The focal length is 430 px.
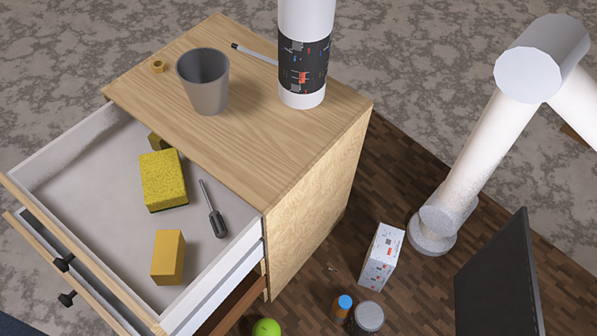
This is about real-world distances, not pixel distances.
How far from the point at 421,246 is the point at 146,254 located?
2.286 ft

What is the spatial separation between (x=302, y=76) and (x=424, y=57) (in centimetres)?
192.9

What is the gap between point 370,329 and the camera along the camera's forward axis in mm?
906

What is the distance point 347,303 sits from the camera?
0.939 meters

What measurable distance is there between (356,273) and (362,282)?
0.042 metres

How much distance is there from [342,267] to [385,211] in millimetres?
211

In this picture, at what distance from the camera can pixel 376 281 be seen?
1.027 meters

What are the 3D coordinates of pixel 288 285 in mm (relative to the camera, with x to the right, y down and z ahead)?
(-24, 294, 1075)

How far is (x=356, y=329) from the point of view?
945 mm

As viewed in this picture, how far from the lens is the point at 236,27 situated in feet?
2.988

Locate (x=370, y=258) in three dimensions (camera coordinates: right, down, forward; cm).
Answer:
(15.6, 19.7, 93.8)

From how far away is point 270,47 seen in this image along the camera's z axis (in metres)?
0.880

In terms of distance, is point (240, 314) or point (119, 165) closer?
point (119, 165)

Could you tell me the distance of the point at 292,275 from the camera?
1074 millimetres

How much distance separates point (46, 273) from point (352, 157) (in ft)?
4.643

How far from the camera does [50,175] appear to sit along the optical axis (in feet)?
2.587

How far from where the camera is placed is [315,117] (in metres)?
0.781

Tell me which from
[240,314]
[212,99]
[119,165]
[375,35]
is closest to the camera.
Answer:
[212,99]

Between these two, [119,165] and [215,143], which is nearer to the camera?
[215,143]

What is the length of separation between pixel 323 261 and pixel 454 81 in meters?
1.632

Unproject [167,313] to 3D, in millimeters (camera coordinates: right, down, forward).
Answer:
(-184, 204, 603)

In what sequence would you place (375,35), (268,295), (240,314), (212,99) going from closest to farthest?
(212,99), (240,314), (268,295), (375,35)

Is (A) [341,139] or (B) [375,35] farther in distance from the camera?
(B) [375,35]
